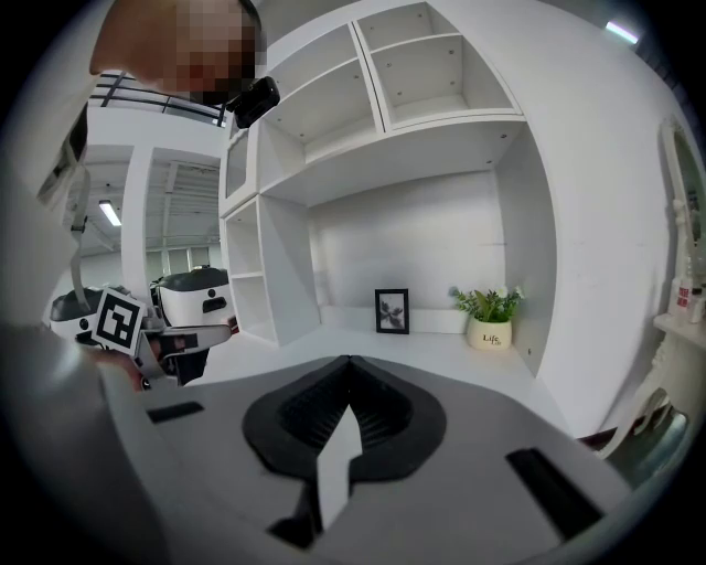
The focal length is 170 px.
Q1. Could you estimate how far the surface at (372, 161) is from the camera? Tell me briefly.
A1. Depth: 35.5 centimeters.

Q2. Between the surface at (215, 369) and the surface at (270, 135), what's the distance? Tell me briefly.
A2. ~80.2 centimeters

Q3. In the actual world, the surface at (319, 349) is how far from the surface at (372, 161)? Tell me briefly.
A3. Straight line: 54.5 centimeters.

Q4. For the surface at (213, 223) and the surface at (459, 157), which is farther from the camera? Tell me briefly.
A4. The farther one is the surface at (213, 223).

